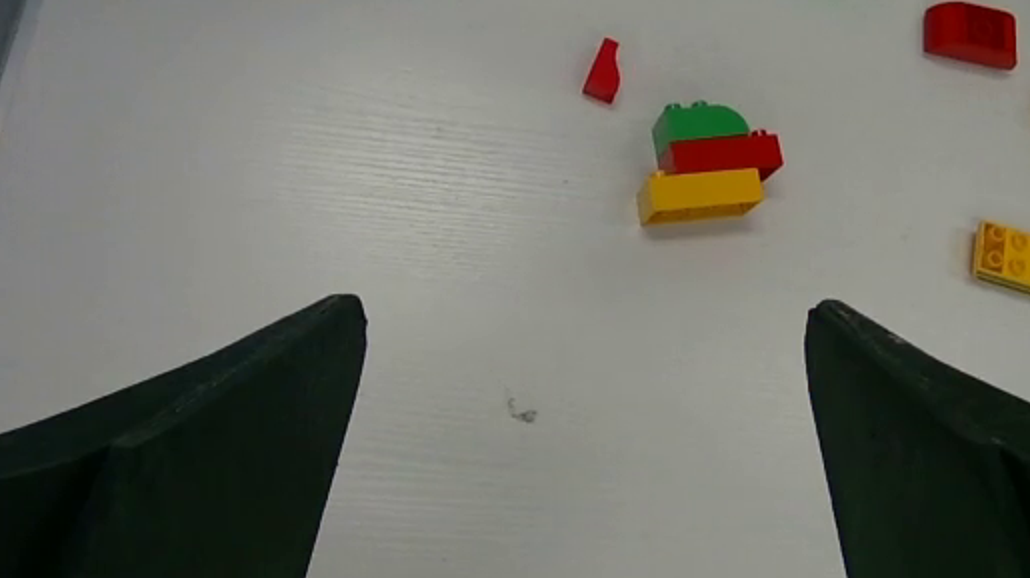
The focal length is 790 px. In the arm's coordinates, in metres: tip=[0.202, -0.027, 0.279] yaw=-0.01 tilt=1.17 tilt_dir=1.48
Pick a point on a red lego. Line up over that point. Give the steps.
Red lego: at (961, 31)
Spot straight below the gripper: (499, 400)
Offset right in the picture ≈ 0.280 m
Offset up in the picture ≈ 0.231 m
Picture right, in the arm's axes = (cos(yaw), sin(yaw)) = (cos(-0.01), sin(-0.01)) = (1.000, -0.010)
Picture up, in the arm's axes = (-sin(yaw), cos(yaw)) = (0.010, 1.000)
Move = offset right * picture right + offset up * picture up = 0.280 * (1.000, -0.010) + 0.231 * (0.010, 1.000) = (0.282, 0.228) m
Target = tip + move = (0.202, -0.027) + (0.282, 0.228) = (0.484, 0.201) m
Distance to move = sqrt(0.282^2 + 0.228^2) = 0.363 m
Lined up already (within 0.02 m)? 0.363 >= 0.02, so no
